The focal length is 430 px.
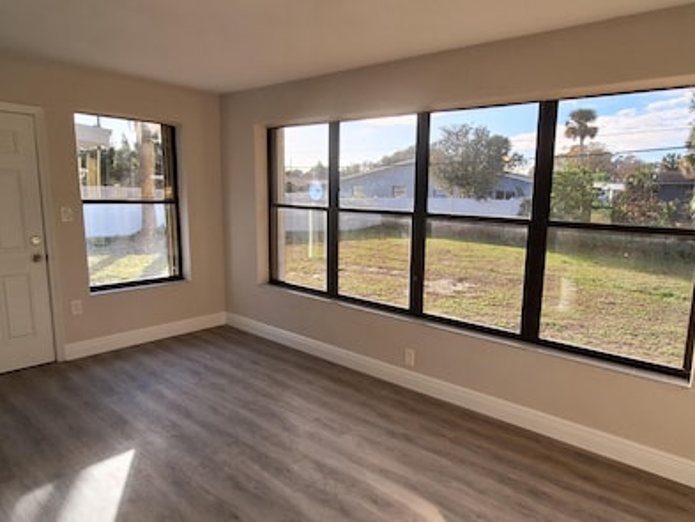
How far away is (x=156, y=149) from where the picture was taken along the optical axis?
4.32 metres

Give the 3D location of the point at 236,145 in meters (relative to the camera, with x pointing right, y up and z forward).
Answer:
(-1.07, 1.14, 4.38)

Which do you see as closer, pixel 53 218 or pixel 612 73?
pixel 612 73

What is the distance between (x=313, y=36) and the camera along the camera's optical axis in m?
2.59

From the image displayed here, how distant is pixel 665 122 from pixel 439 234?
1.51 metres

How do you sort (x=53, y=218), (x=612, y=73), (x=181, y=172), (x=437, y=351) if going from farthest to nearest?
(x=181, y=172)
(x=53, y=218)
(x=437, y=351)
(x=612, y=73)

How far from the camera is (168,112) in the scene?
415 centimetres

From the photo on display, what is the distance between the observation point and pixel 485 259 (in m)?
2.85

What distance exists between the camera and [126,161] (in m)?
4.13

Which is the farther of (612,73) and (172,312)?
(172,312)

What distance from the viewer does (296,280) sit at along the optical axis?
426 centimetres

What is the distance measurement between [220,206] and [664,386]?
4.12 meters

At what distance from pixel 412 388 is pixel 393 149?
6.01 feet

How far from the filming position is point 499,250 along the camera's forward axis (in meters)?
2.77

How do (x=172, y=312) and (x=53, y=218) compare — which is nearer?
(x=53, y=218)

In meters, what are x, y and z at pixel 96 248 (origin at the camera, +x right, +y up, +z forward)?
(-2.17, 0.11, 4.04)

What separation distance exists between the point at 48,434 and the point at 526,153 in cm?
332

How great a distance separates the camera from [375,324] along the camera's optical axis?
11.2ft

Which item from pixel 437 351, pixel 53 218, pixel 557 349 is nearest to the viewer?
pixel 557 349

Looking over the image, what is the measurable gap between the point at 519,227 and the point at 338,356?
6.16ft

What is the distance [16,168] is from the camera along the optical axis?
3517 mm

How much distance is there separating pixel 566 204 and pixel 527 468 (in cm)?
152

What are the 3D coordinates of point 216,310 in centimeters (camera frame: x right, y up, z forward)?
(-137, -54, 480)
